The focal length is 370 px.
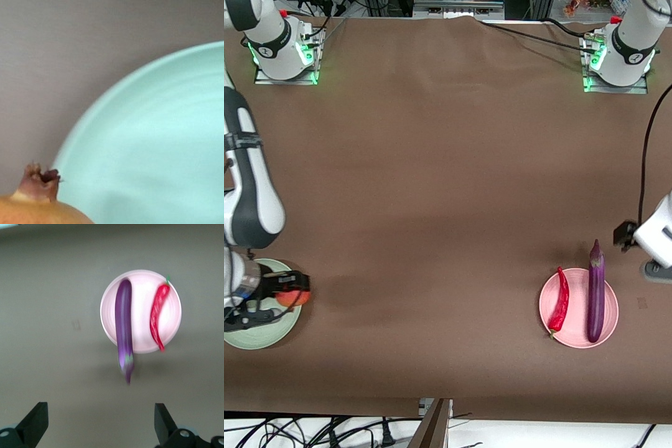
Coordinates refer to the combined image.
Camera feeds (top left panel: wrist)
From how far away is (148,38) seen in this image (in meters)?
0.24

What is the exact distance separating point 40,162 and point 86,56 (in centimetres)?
7.7

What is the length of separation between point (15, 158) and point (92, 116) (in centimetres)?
6.5

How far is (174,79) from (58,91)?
0.241ft

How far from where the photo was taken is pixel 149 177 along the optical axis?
23.9cm

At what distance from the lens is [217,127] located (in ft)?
0.79

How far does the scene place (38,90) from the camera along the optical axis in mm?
244

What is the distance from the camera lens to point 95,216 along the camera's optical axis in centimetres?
23.5

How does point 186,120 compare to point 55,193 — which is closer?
point 55,193

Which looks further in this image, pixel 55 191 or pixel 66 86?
pixel 66 86

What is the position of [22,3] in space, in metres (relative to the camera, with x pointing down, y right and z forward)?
(-0.073, -0.060, 0.243)

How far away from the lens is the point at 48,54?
0.24 meters

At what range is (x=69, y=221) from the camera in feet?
0.44

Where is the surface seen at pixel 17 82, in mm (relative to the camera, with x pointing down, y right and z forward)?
(-20, -64, 244)

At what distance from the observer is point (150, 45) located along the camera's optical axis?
24.4 cm

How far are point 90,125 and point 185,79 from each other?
6.4 cm

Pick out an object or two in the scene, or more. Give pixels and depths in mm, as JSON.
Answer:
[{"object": "green plate", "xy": [213, 133], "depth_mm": 240}]

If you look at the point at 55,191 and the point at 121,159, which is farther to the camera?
the point at 121,159
